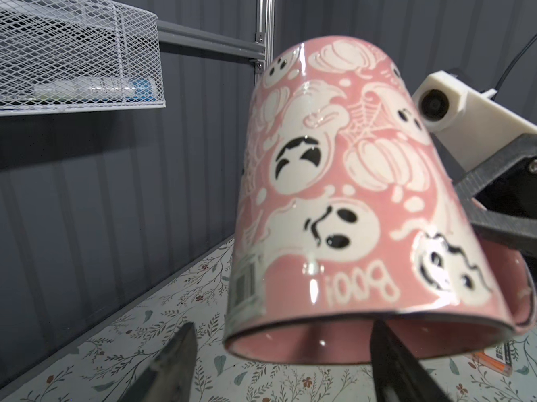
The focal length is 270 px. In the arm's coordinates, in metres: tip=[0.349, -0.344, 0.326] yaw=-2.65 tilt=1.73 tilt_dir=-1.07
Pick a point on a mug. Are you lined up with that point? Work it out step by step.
Mug: at (359, 246)
Where the gripper would land if lowered vertically: (280, 338)
Offset right in the picture ≈ 0.018 m
Offset up in the picture ≈ -0.015 m (as if seen from straight overhead; perspective puts the point's pixel above the landing spot)
Picture right, in the arm's axes = (cos(yaw), sin(yaw)) = (cos(-2.65), sin(-2.65)) = (-0.882, -0.472)
Picture up, in the arm's axes = (-sin(yaw), cos(yaw)) = (0.472, -0.882)
Move = offset right × picture right + offset up × picture up = 0.018 × (-0.882, -0.472) + (-0.015) × (0.472, -0.882) = (-0.023, 0.005) m
New position = tip + move = (0.349, -0.344) + (-0.023, 0.005) = (0.326, -0.339) m
Distance to move = √((-0.023)² + 0.005²) = 0.024 m
Lined up (within 0.02 m)? 0.024 ≥ 0.02, so no
